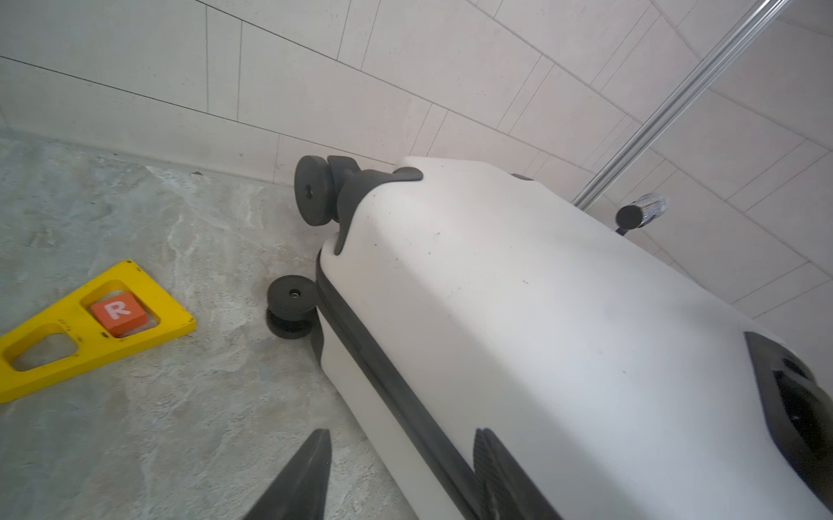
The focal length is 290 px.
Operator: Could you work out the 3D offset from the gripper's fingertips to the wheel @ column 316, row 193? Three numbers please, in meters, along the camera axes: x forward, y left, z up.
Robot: (0.136, 0.072, 0.106)
